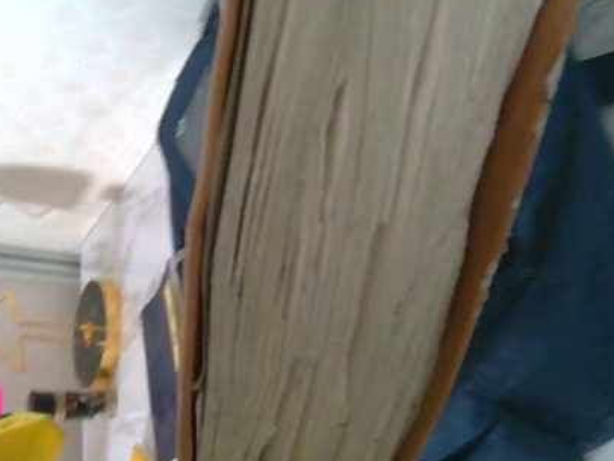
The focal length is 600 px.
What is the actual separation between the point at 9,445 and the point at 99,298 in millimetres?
543

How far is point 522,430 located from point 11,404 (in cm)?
83.5

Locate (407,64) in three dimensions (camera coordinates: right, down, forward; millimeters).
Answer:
(8, -14, 51)

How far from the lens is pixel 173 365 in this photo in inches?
23.05

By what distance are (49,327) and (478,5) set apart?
1006 millimetres

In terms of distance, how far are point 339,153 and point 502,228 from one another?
1.6cm

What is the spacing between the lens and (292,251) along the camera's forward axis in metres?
0.053

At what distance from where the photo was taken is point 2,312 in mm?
908

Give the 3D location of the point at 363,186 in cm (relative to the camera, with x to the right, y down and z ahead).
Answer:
(0.5, -0.4, 5.2)

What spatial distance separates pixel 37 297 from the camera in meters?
0.959

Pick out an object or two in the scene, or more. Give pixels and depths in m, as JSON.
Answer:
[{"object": "brown book", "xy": [378, 245], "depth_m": 0.053}]

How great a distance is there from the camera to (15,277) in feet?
3.118

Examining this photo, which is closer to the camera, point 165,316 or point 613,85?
point 613,85

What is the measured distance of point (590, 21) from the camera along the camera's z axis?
30.7 centimetres

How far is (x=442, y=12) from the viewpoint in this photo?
5.1cm

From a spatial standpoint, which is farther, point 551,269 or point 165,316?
point 165,316

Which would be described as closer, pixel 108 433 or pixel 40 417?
pixel 40 417

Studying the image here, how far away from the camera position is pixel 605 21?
30.1 centimetres
